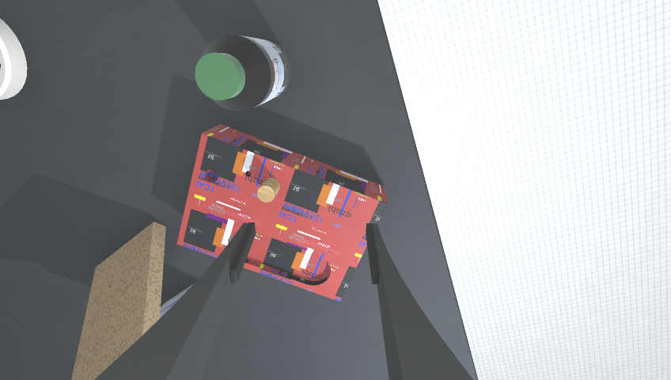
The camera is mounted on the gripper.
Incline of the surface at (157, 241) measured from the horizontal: 90 degrees
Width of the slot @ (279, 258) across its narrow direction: 40 millimeters
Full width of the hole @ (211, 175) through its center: 13 millimeters
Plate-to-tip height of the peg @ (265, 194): 21 millimeters
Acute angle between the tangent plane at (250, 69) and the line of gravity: 33 degrees
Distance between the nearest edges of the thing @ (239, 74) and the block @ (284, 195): 39 millimeters
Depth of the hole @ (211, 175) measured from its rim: 8 millimeters
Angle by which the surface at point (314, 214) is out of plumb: 90 degrees
